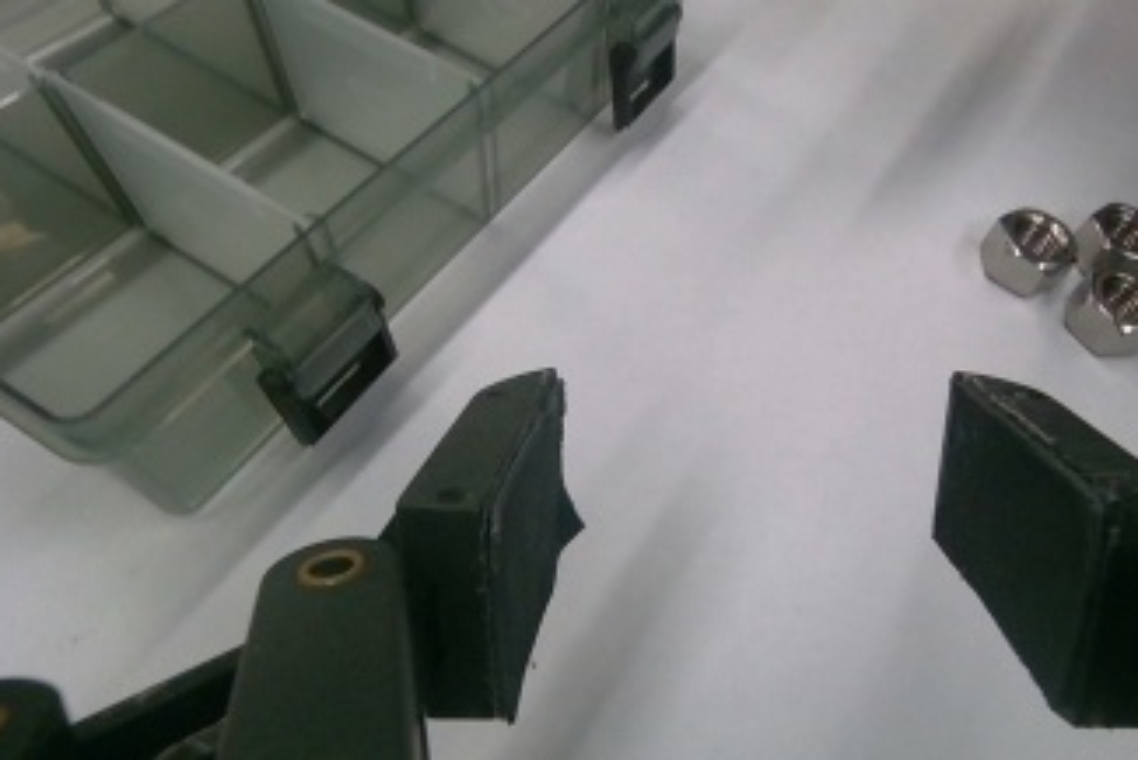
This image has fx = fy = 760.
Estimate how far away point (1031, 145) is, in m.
0.24
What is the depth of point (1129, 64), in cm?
27.0
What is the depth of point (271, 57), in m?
0.18
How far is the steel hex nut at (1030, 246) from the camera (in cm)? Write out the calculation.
Physical span ≈ 2.2 cm
Endpoints: (1005, 285), (1050, 218)
Apparent span = √((1050 − 1005)² + (285 − 218)²) = 81 px
Depth = focal length × physical span ÷ apparent span = 760 × 2.2 ÷ 81 = 20.6 cm
